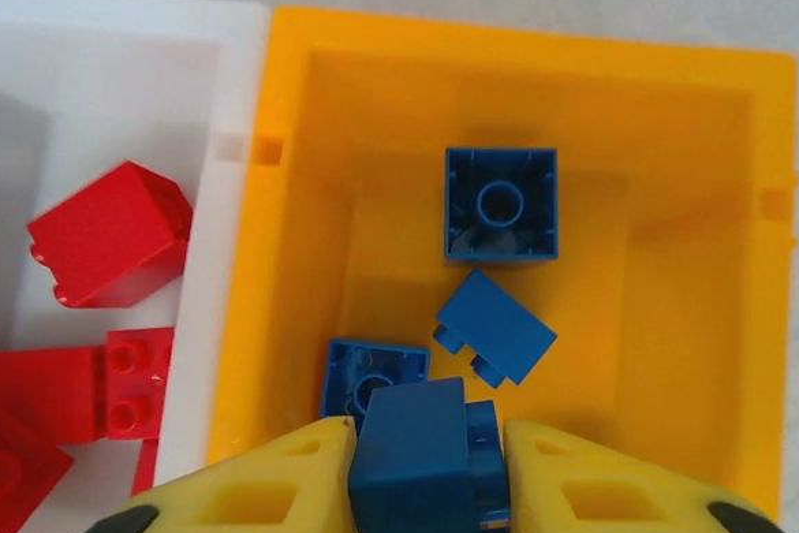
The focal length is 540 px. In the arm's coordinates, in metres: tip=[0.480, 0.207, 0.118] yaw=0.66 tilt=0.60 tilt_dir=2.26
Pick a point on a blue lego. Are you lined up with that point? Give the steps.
Blue lego: at (480, 316)
Spot straight below the gripper: (429, 449)
Gap right in the image: about 0.013 m
Gap up in the image: about 0.024 m
Image right, in the arm's axes = (cos(yaw), sin(yaw)) = (cos(0.66), sin(0.66)) = (0.790, 0.613)
Image up, in the arm's axes = (-sin(yaw), cos(yaw)) = (-0.613, 0.790)
Move = gap right * image right + gap up * image up = 0.013 * (0.790, 0.613) + 0.024 * (-0.613, 0.790) = (-0.004, 0.027) m
Goal = tip + move = (0.480, 0.207) + (-0.004, 0.027) = (0.476, 0.234) m
Length of the move = sqrt((-0.004)^2 + 0.027^2) = 0.027 m
Lined up (within 0.02 m)? 0.027 >= 0.02, so no
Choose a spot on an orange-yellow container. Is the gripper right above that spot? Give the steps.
Orange-yellow container: at (663, 298)
Spot straight below the gripper: (429, 449)
Gap right in the image: about 0.067 m
Gap up in the image: about 0.028 m
Image right, in the arm's axes = (cos(yaw), sin(yaw)) = (cos(0.66), sin(0.66)) = (0.790, 0.613)
Image up, in the arm's axes = (-sin(yaw), cos(yaw)) = (-0.613, 0.790)
Move = gap right * image right + gap up * image up = 0.067 * (0.790, 0.613) + 0.028 * (-0.613, 0.790) = (0.036, 0.063) m
Goal = tip + move = (0.480, 0.207) + (0.036, 0.063) = (0.516, 0.270) m
Length of the move = sqrt(0.036^2 + 0.063^2) = 0.073 m
Lined up (within 0.02 m)? 0.073 >= 0.02, so no
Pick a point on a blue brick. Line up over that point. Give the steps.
Blue brick: at (362, 366)
Spot straight below the gripper: (429, 449)
Gap right in the image: about -0.022 m
Gap up in the image: about 0.009 m
Image right, in the arm's axes = (cos(yaw), sin(yaw)) = (cos(0.66), sin(0.66)) = (0.790, 0.613)
Image up, in the arm's axes = (-sin(yaw), cos(yaw)) = (-0.613, 0.790)
Move = gap right * image right + gap up * image up = -0.022 * (0.790, 0.613) + 0.009 * (-0.613, 0.790) = (-0.023, -0.006) m
Goal = tip + move = (0.480, 0.207) + (-0.023, -0.006) = (0.457, 0.201) m
Length of the move = sqrt((-0.023)^2 + (-0.006)^2) = 0.024 m
Lined up already (within 0.02 m)? 0.024 >= 0.02, so no
